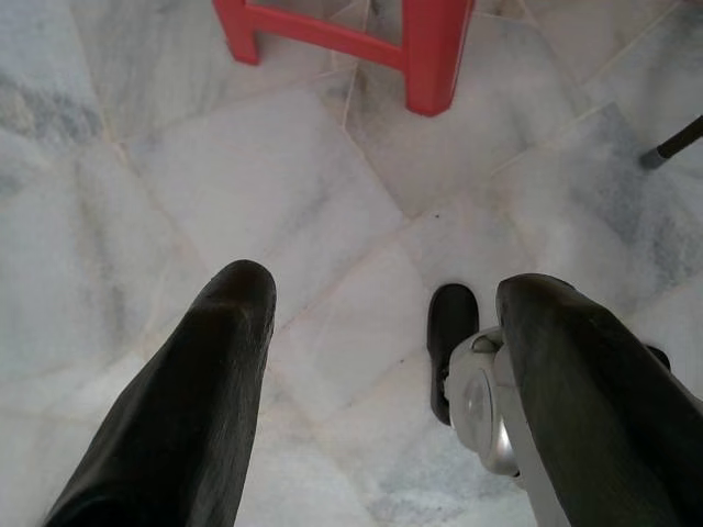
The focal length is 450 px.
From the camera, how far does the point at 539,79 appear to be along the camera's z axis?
2.047 ft

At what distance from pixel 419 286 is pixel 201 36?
48.6cm

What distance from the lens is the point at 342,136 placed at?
0.638m

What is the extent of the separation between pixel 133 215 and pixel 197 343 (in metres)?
0.665

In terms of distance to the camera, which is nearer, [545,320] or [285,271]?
[545,320]

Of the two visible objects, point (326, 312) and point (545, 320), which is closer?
point (545, 320)

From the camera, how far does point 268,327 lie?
0.098 m

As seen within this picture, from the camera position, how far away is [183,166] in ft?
2.141

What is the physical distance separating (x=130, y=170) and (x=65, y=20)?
0.256 metres

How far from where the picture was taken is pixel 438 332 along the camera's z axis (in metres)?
0.592

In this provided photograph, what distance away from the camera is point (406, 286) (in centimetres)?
62.8

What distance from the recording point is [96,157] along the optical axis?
0.664 metres

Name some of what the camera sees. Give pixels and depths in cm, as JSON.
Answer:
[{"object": "floor", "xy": [221, 187], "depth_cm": 64.8}]

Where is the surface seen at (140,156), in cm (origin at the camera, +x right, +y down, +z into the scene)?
(-31.5, -16.0, 65.8)

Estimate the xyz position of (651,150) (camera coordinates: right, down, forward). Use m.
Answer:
(0.416, -0.156, 0.608)

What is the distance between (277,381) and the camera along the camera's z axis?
0.637m

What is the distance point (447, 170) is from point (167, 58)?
446 millimetres

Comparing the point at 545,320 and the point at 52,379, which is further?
the point at 52,379
